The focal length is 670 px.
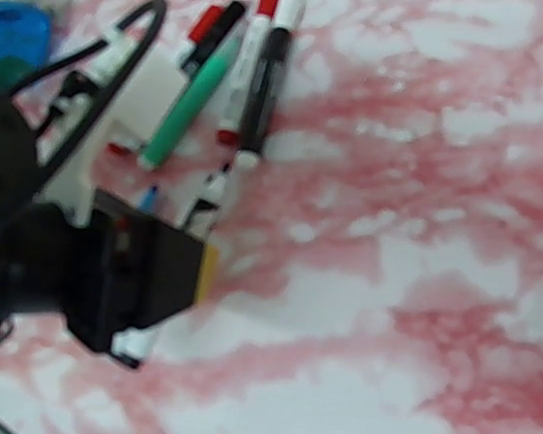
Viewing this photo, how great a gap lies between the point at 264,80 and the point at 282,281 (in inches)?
5.68

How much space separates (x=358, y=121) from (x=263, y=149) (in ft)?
0.22

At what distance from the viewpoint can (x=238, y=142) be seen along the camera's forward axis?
1.444 feet

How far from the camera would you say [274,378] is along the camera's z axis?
1.224 ft

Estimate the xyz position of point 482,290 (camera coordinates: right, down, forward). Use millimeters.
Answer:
(110, 37, 334)

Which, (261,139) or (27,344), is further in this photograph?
(27,344)

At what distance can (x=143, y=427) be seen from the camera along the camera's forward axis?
40.2cm

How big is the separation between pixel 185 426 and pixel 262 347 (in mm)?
69

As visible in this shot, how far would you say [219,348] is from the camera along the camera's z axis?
39.9 cm

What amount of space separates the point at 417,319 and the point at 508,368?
57 mm

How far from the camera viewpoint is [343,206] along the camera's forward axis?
39.7cm

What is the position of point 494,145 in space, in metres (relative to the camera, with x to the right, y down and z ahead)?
(0.126, -0.042, 0.364)

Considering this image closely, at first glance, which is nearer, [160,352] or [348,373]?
[348,373]

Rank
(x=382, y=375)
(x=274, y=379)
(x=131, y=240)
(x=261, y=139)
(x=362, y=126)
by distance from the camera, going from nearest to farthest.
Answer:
(x=131, y=240) → (x=382, y=375) → (x=274, y=379) → (x=362, y=126) → (x=261, y=139)

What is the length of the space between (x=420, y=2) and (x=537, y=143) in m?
0.14

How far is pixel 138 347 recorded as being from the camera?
40.0 centimetres

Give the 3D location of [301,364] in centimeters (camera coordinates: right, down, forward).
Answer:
(1.7, 8.2, 36.8)

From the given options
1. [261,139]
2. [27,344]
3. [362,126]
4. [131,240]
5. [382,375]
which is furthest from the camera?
[27,344]

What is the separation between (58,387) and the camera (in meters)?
0.45

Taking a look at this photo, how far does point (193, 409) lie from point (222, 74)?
0.24 metres

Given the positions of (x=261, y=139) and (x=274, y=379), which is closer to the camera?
(x=274, y=379)

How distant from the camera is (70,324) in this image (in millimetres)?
313

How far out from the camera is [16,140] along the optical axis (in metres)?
0.22
